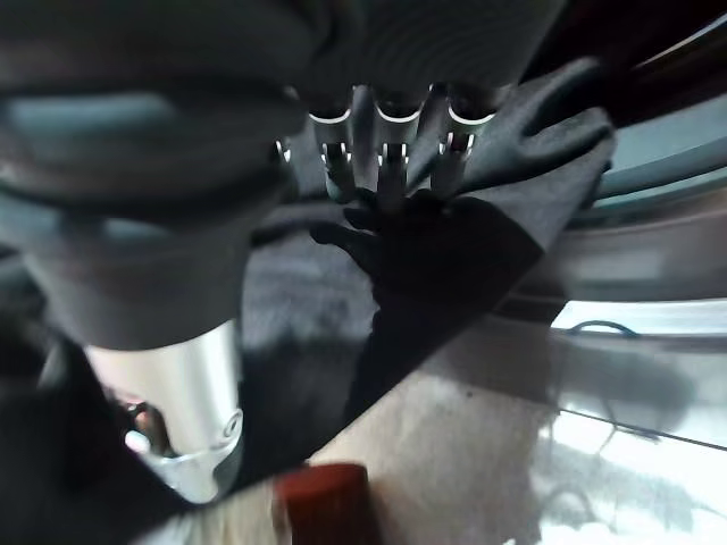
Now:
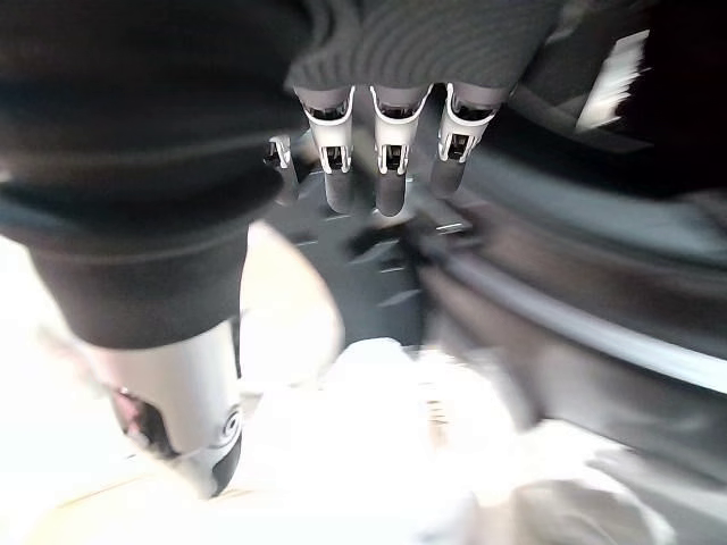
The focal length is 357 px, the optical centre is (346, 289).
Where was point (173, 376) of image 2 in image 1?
moved
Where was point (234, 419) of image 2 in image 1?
on the gripper
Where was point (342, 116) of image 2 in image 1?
on the gripper
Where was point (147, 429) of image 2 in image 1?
on the gripper
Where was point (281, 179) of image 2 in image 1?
on the gripper
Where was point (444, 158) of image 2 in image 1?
on the gripper
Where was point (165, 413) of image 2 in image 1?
on the gripper
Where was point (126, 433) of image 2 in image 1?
on the gripper
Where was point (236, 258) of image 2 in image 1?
on the gripper
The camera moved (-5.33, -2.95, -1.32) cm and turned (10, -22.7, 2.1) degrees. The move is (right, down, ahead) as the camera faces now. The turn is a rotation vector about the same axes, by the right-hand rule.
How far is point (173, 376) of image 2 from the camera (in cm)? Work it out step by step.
Same point in image 1: it moved, so can't triangulate
Estimated depth ≈ 8.0 cm
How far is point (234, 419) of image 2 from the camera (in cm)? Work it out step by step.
Same point in image 1: it moves with the camera, so can't triangulate
Estimated depth ≈ 9.5 cm
